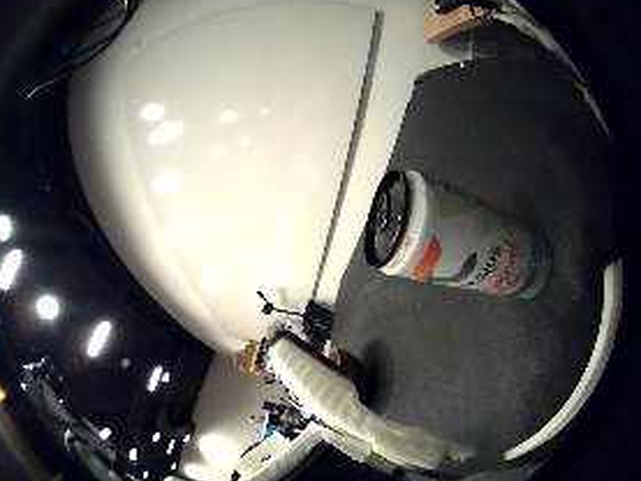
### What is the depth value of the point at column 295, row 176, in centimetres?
approximately 75.0 cm

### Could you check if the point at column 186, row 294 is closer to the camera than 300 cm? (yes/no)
yes

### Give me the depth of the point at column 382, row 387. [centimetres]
approximately 27.8 cm

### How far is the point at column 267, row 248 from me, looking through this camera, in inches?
approximately 42.7 in

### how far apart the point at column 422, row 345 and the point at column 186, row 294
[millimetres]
approximately 2691 mm

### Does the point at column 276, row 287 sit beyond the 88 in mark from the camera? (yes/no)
no

